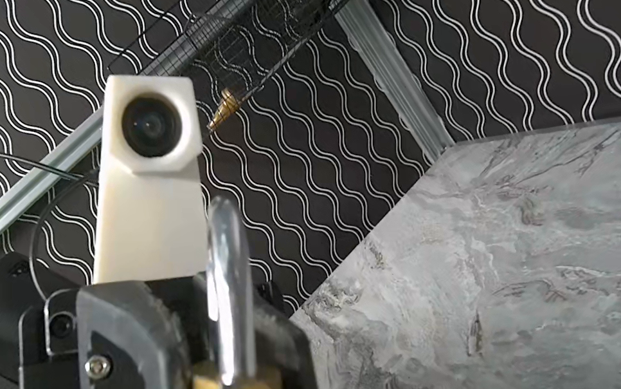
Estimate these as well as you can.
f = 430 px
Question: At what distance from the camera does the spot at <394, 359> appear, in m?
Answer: approx. 0.455 metres

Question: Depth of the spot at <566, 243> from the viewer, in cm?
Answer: approx. 45.0 centimetres

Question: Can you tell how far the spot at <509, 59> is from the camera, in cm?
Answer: approx. 65.8 centimetres

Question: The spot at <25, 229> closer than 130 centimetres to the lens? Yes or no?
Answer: yes

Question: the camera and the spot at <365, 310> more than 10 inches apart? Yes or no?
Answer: yes

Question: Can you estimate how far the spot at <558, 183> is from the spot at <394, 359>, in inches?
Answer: approx. 10.1 inches

